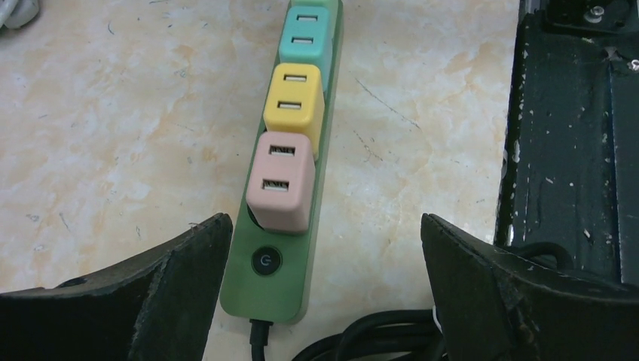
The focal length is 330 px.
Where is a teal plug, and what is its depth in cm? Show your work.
Location: (304, 43)
Endpoints: (279, 47), (331, 49)
Apparent span = sqrt((331 - 279)**2 + (49 - 47)**2) = 52 px
Actual span ~ 3.1 cm
Depth = focal length * actual span / apparent span = 330 * 3.1 / 52 = 19.7 cm
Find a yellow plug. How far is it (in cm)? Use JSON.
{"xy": [294, 109], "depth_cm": 16.5}
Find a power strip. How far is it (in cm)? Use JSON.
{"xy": [269, 265], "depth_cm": 17.4}
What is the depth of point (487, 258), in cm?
9.3
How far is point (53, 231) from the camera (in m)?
0.226
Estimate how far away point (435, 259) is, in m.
0.128
